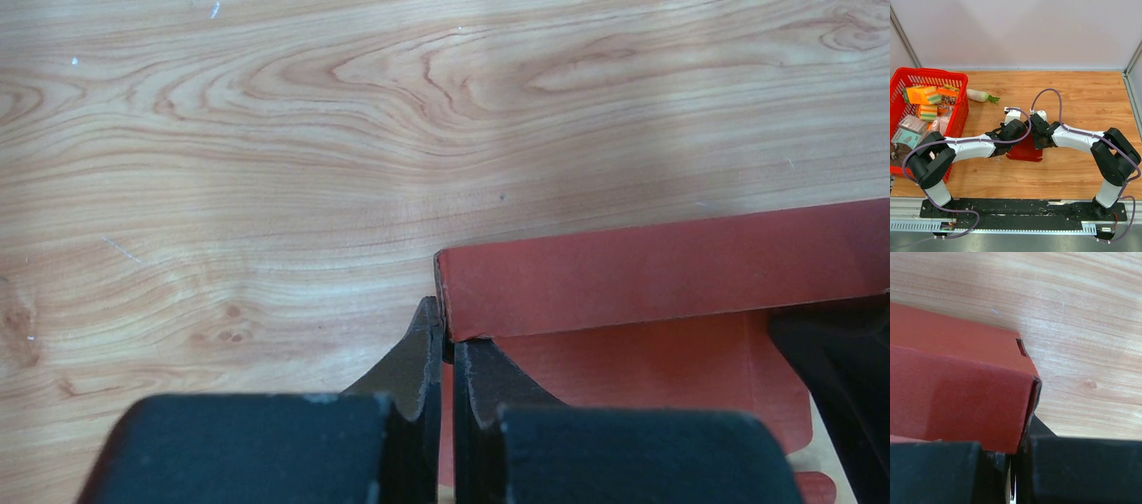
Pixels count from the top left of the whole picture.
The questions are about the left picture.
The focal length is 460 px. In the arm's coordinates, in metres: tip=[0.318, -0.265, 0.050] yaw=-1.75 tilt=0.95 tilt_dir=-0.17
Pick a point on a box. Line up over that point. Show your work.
Box: pixel (672, 270)
Going straight down, the gripper lands at: (449, 304)
Gap right in the picture ≈ 0.054 m
Gap up in the picture ≈ 0.013 m
Picture right, in the arm's axes = (cos(yaw), sin(yaw)) = (cos(-1.75), sin(-1.75)) = (-0.178, -0.984)
Picture up, in the arm's axes = (-sin(yaw), cos(yaw)) = (0.984, -0.178)
Move = gap right × picture right + gap up × picture up = 0.054 × (-0.178, -0.984) + 0.013 × (0.984, -0.178) = (0.003, -0.055) m
Target = tip + move = (0.318, -0.265) + (0.003, -0.055) = (0.321, -0.320) m
Distance to move = √(0.003² + (-0.055)²) = 0.055 m
Lined up to begin with (within 0.02 m)? 0.055 ≥ 0.02, so no
